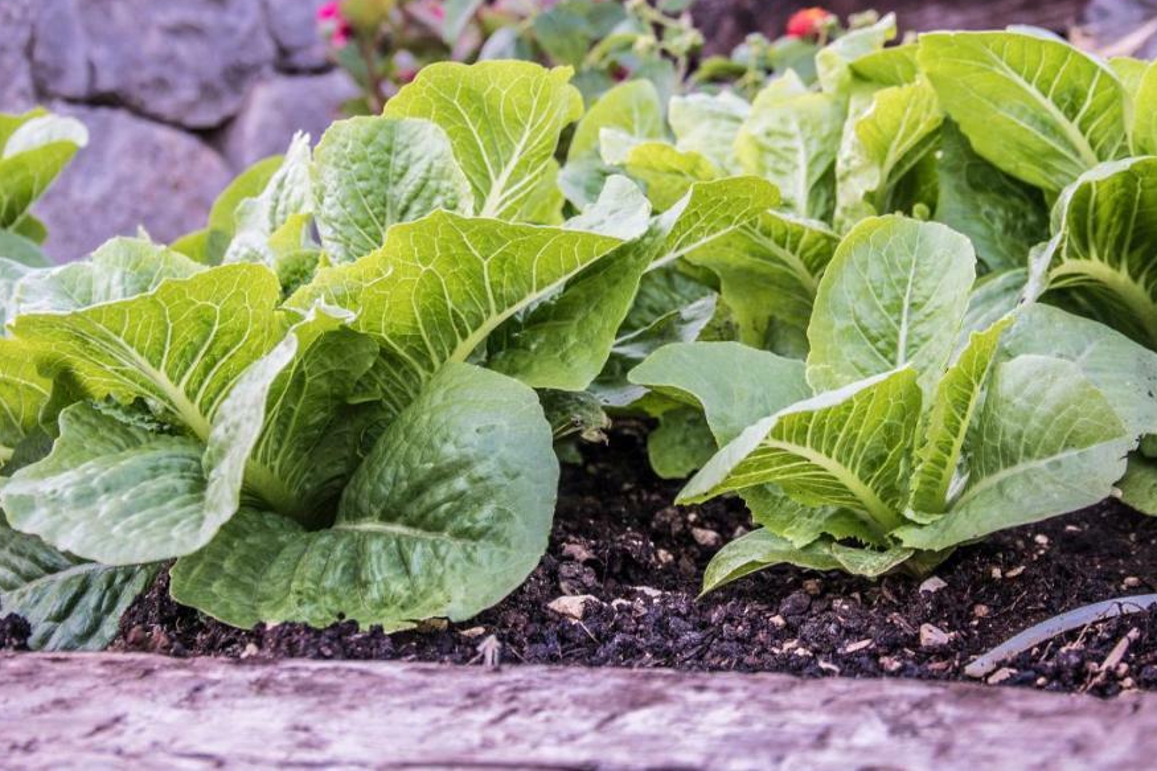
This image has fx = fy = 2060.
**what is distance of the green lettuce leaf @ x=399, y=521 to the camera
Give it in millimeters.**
947 millimeters

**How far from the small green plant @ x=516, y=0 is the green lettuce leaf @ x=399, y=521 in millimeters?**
919 millimeters

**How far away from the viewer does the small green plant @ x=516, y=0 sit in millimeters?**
1807 millimeters

